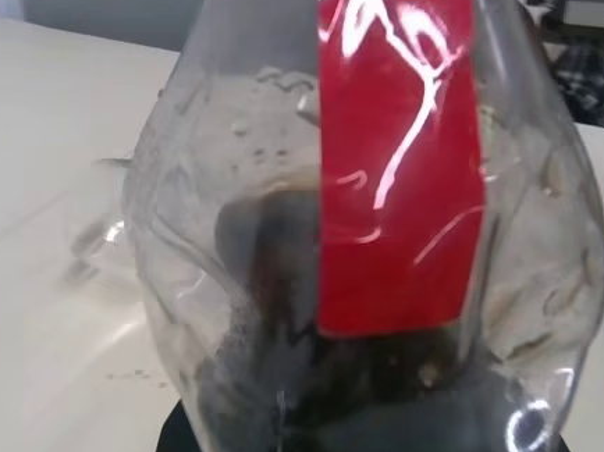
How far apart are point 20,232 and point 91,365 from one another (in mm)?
128

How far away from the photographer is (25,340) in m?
0.263

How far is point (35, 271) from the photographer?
306 mm

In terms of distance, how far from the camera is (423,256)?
76 millimetres

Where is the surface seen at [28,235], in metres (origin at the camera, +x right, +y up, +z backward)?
(-0.169, -0.006, -0.335)

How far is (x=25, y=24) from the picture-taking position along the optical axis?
783 mm

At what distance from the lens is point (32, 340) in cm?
26.3

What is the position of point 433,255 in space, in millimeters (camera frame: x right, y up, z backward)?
(18, -4, -76)

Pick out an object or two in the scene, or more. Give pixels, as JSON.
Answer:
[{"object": "red label strip", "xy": [395, 132]}]

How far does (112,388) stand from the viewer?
24.3 cm

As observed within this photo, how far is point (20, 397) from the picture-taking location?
0.766ft

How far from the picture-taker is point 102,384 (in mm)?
244
